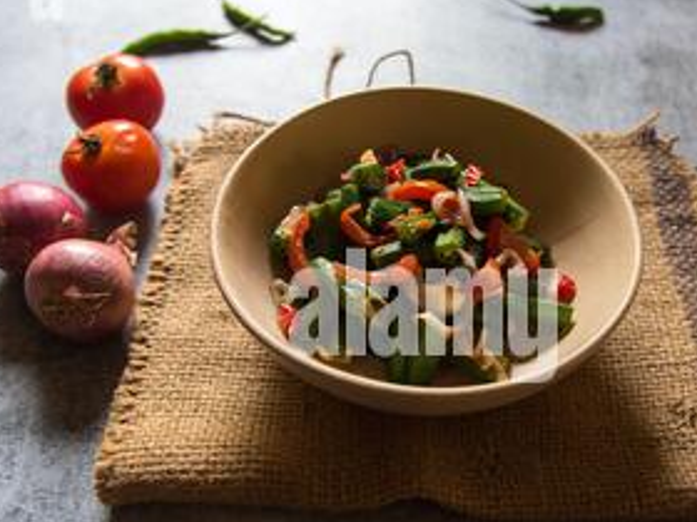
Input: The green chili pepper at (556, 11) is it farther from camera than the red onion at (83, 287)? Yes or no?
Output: yes
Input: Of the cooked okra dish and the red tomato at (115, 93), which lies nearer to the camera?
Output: the cooked okra dish
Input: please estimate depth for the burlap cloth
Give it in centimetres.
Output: about 54.1 centimeters
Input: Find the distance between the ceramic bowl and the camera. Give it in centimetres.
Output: about 61.1 centimeters
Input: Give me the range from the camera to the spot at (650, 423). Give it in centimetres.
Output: about 55.8 centimeters
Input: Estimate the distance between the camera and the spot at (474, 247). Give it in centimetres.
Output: about 57.0 centimeters
